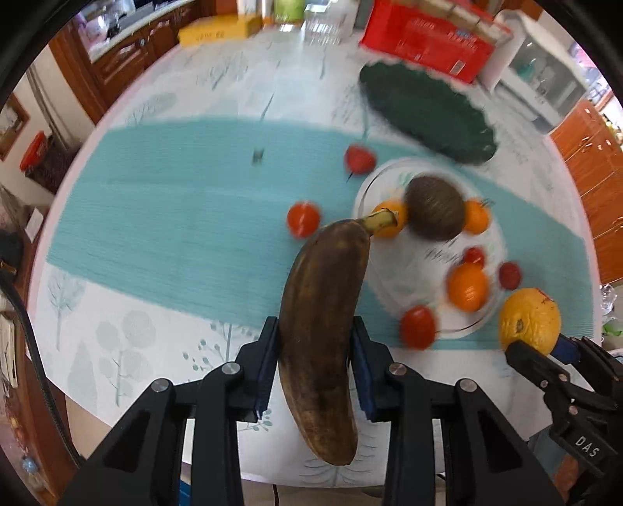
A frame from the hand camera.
Input: In this picture, how far from the camera is the surface at (x=471, y=227)? Answer in centimeters.
Output: 19.7
Input: Tell me the distance between the camera and the surface at (x=352, y=108). Answer in centimeters.
Output: 25.8
Input: how far away is the surface at (x=344, y=367) from the camera in this shot
Answer in centimeters.
Output: 9.9
